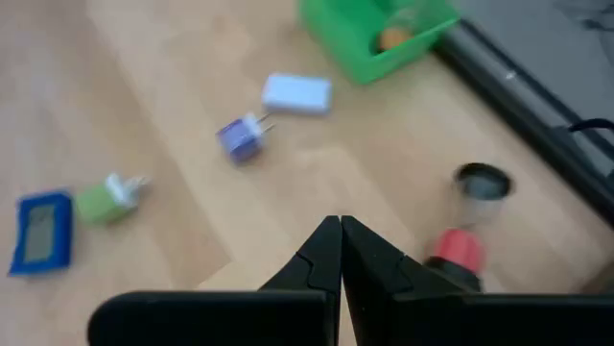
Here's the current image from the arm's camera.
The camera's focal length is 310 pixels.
**Depth reading at the surface at (42, 306) in centimeters? Round it.**
24

**Now determine: the surface at (483, 130) or the surface at (418, 239), which is farther from the camera?**
surface at (483, 130)

**Depth reading at the surface at (38, 24) in centimeters? Round it.**
35

**The surface at (200, 122) is how far from the camera in centimeters? Round it.**
31

**quick q: the surface at (168, 203) farther from cam than the surface at (214, 304)?**
Yes.

